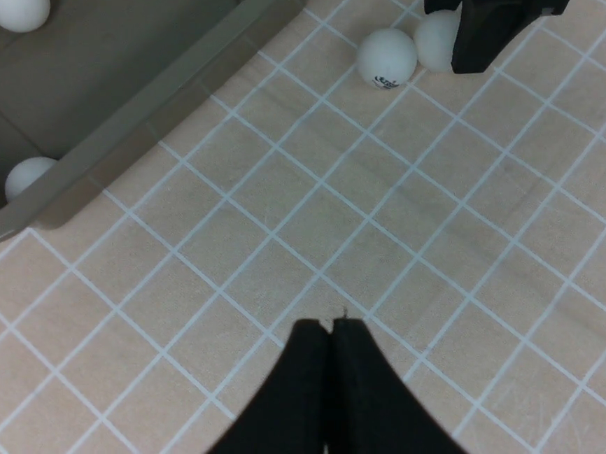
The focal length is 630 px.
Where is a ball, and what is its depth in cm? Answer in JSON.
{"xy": [385, 54], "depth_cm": 39.3}
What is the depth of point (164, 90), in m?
0.32
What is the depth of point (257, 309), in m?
0.37
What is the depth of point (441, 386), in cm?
35.8
